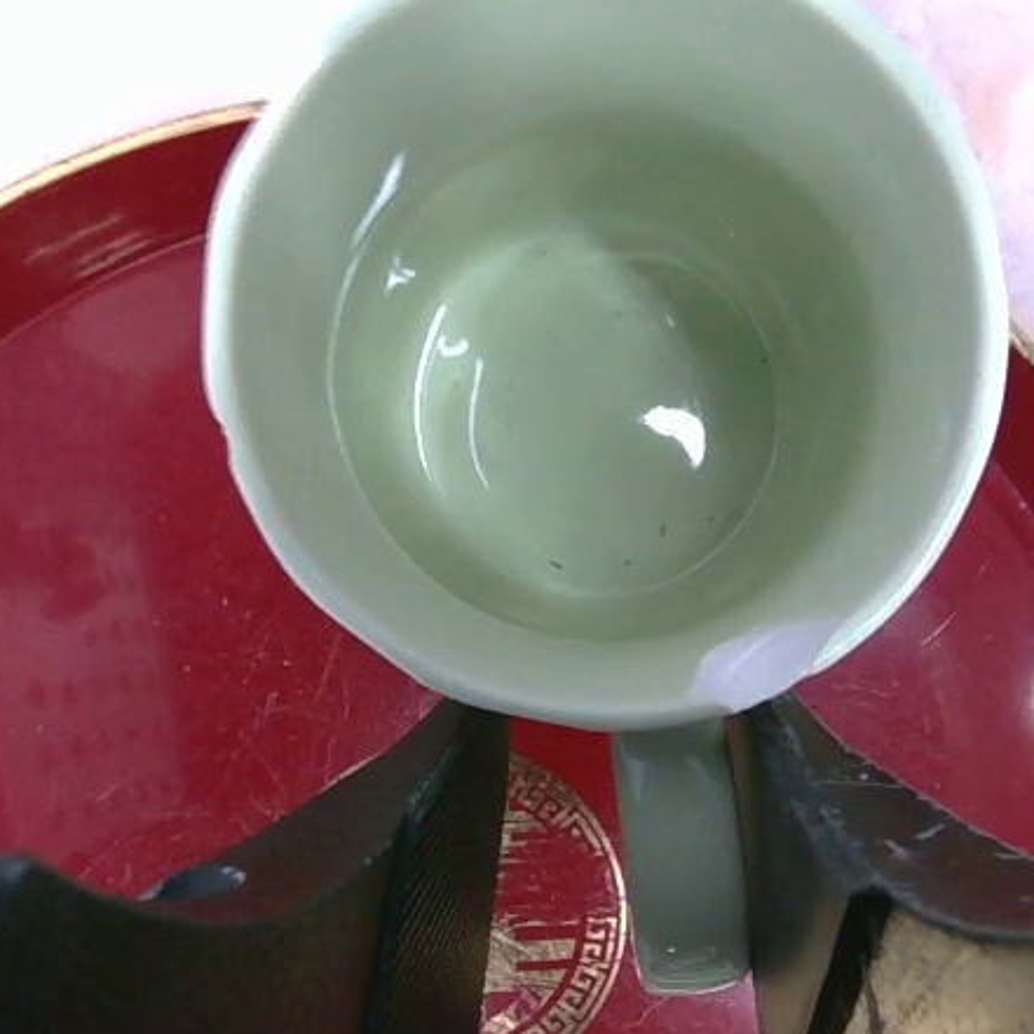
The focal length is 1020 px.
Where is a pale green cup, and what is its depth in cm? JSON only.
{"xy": [606, 327], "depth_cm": 14.3}
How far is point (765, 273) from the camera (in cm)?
13.7
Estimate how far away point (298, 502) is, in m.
0.12
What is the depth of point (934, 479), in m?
0.11
